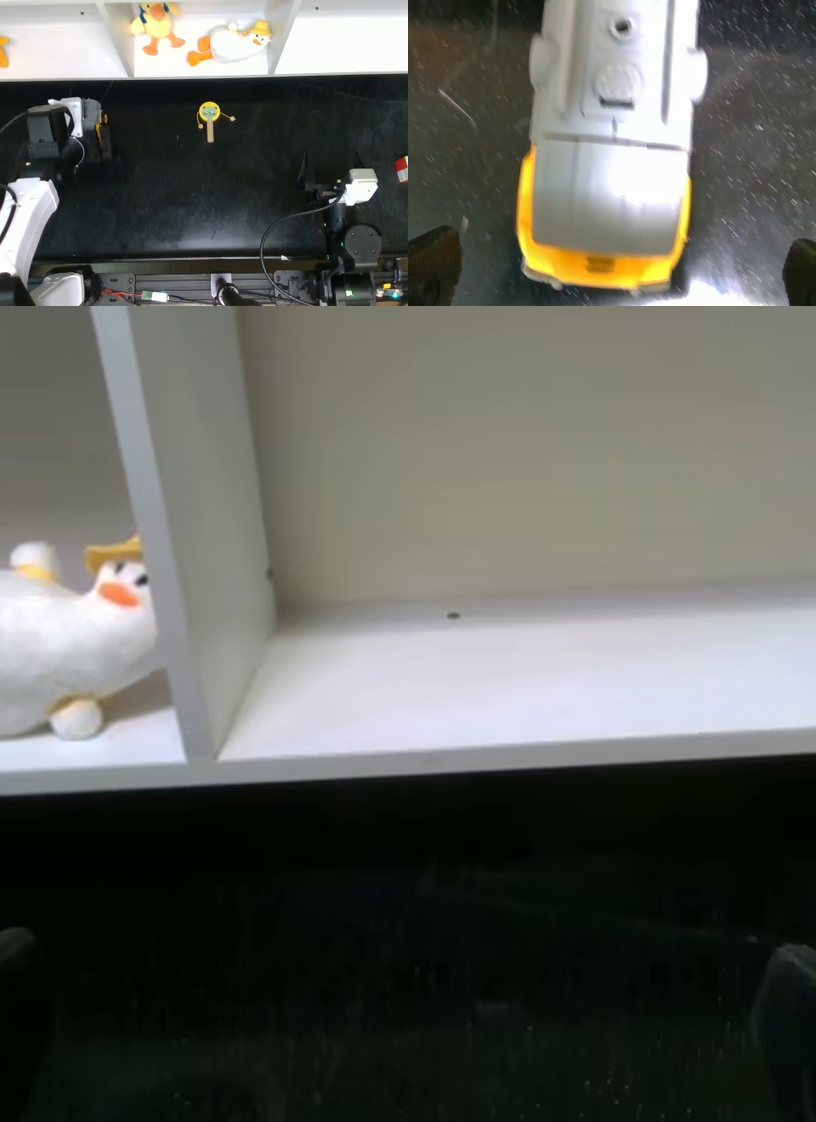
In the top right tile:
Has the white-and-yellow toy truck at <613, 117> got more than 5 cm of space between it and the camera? yes
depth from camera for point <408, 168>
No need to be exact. roughly 15 cm
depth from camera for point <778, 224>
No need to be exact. roughly 15 cm
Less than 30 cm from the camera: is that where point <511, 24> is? yes
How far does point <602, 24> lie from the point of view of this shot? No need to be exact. roughly 9 cm
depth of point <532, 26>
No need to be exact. roughly 16 cm
